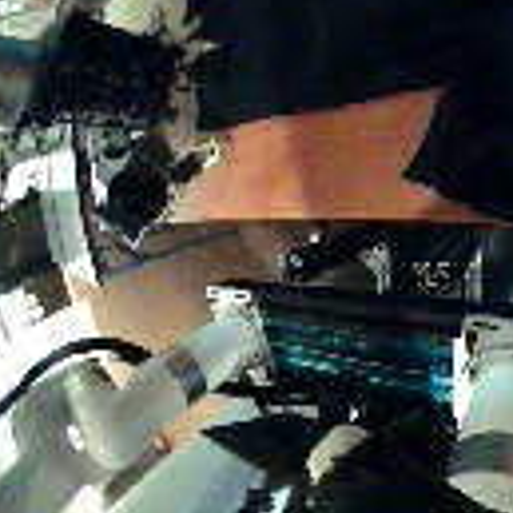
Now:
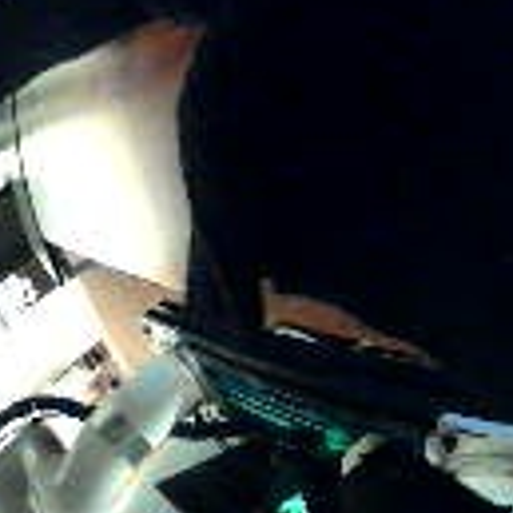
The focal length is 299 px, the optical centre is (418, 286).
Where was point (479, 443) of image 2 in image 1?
[494, 335]
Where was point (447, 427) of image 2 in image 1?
[468, 325]
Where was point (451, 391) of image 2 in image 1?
[470, 306]
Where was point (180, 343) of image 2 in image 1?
[250, 303]
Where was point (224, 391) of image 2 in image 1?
[279, 348]
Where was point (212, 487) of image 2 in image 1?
[252, 437]
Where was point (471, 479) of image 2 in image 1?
[487, 366]
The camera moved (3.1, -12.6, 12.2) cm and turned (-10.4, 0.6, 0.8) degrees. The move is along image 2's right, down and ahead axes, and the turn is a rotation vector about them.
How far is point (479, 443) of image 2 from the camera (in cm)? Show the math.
Match in image 1: (494, 335)
Lens distortion: too large to triangulate
Depth by eye ≈ 21.2 cm
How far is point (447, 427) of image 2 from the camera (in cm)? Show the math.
Match in image 1: (468, 325)
Lens distortion: too large to triangulate
Depth by eye ≈ 21.7 cm
